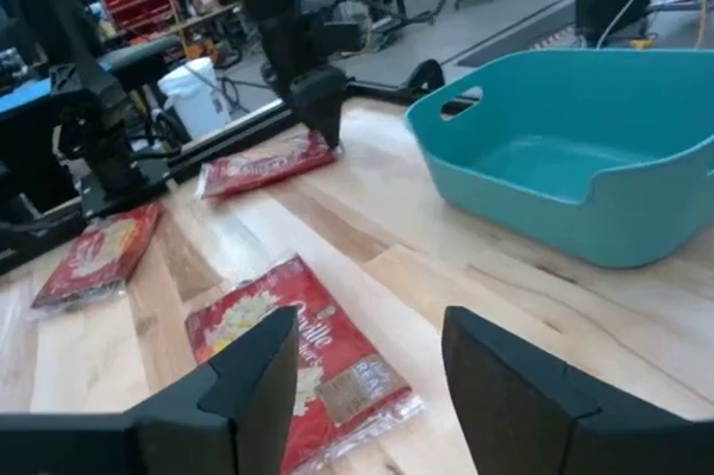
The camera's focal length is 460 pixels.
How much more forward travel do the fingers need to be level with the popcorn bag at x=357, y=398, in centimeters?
10.4 centimeters

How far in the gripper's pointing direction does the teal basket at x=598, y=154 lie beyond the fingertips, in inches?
10.8 inches

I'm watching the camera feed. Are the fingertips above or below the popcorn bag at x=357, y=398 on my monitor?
above

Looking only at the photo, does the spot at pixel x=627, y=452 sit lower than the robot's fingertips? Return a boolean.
true

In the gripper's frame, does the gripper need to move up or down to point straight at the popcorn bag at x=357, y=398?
down

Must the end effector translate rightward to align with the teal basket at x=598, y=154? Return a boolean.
true

